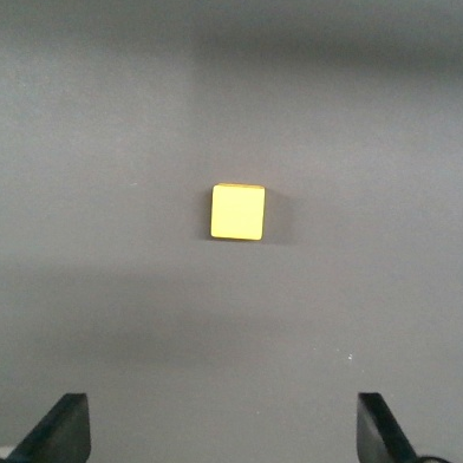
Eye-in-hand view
The width across the yellow block works out to fifty millimetres.
